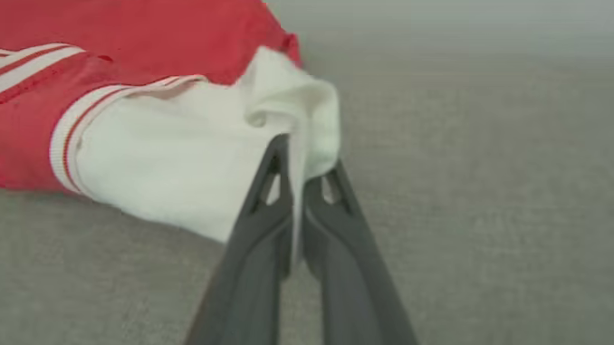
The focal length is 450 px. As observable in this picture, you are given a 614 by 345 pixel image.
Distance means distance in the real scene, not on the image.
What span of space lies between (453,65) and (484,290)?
0.155m

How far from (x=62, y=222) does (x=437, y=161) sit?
0.190 meters

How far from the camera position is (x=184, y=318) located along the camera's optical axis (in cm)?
18.5

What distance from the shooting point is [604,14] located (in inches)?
15.72

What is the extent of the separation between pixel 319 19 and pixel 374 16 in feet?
0.183

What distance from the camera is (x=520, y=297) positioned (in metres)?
0.190

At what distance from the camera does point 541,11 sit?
40.4cm

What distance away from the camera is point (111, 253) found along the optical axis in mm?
203

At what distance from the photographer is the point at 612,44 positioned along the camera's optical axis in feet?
1.389

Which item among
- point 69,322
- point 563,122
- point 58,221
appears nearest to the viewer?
point 69,322

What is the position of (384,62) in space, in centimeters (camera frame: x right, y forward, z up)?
(5.2, 29.0, 7.3)

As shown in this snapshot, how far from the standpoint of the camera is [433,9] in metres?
0.417

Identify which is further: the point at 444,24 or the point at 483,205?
the point at 444,24

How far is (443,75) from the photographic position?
28.1 cm

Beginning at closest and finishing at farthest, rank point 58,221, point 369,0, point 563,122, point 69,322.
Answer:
point 69,322, point 58,221, point 563,122, point 369,0

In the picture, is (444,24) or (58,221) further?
(444,24)

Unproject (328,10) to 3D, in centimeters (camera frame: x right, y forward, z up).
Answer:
(2.1, 42.9, 16.3)

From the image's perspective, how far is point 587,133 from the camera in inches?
9.72

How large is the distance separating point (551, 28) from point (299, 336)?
39.6 cm

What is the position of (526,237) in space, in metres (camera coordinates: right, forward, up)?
(0.099, 0.206, -0.029)

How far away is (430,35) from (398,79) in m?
0.195

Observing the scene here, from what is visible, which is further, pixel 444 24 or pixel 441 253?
pixel 444 24

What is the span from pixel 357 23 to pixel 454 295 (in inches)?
12.62
